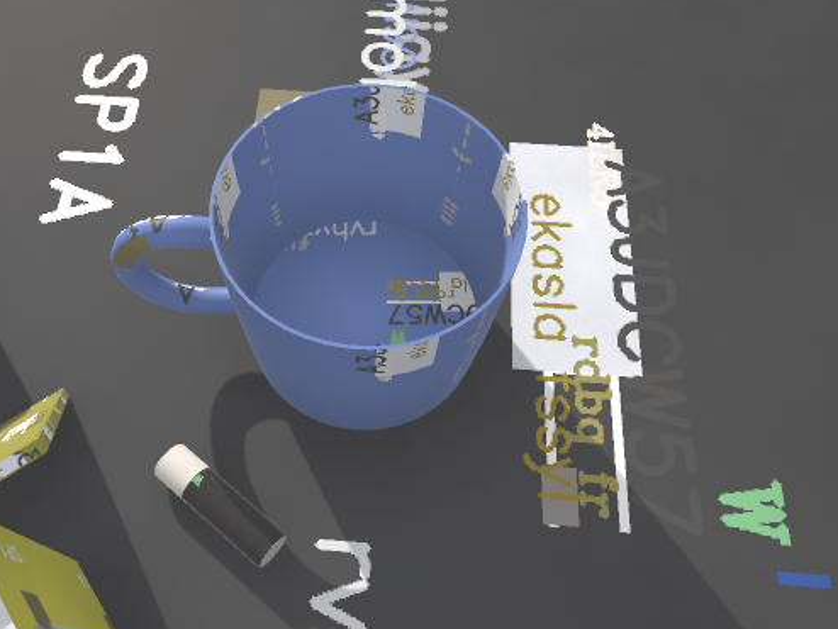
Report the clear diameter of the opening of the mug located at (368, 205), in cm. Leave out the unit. 9.3
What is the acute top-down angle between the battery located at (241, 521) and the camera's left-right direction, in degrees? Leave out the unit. 37
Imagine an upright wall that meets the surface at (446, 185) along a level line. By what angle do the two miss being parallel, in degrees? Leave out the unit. 2
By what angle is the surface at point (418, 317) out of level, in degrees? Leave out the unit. 0
